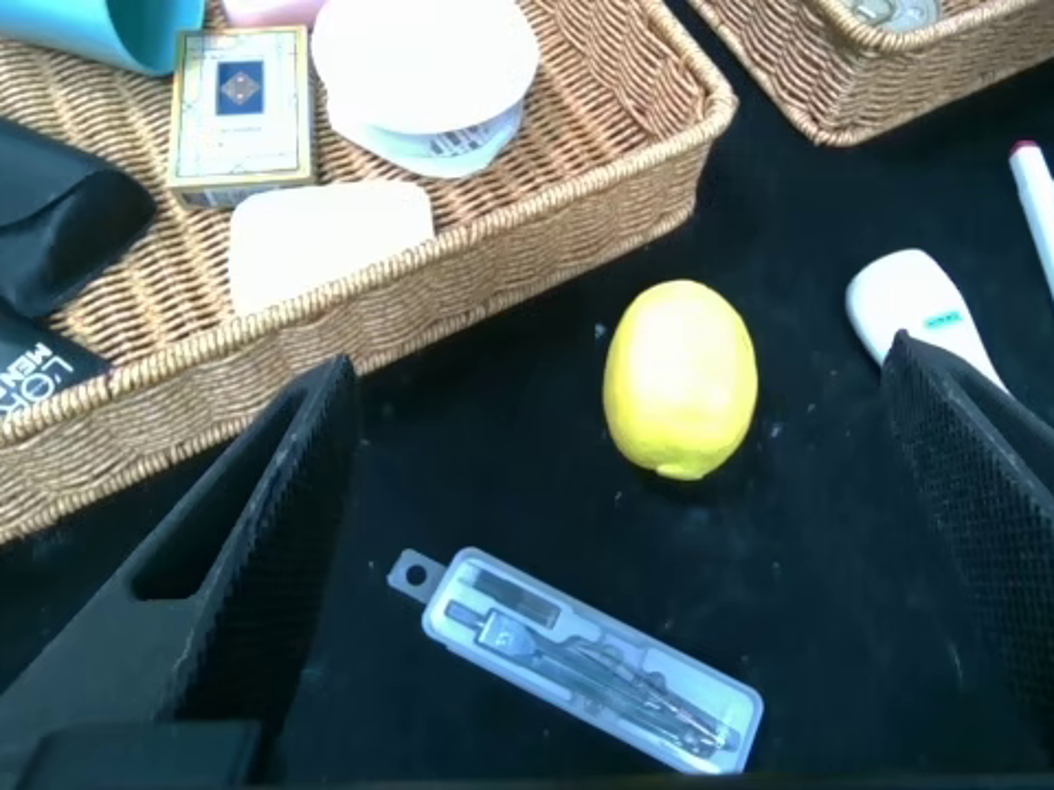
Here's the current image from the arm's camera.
Which direction would be a mistaken instruction for sliding from the white round lid over to the lemon in this image, left or right?
Answer: left
Rejecting the object shown lower in the frame, which of the white round lid or the lemon would be chosen?
Answer: the white round lid
If columns are counted from the image's right edge, is the lemon's column number minus the white round lid's negative or positive?
Answer: negative
Scanning the photo from top to bottom, do you reach the lemon after the white round lid?
Answer: yes
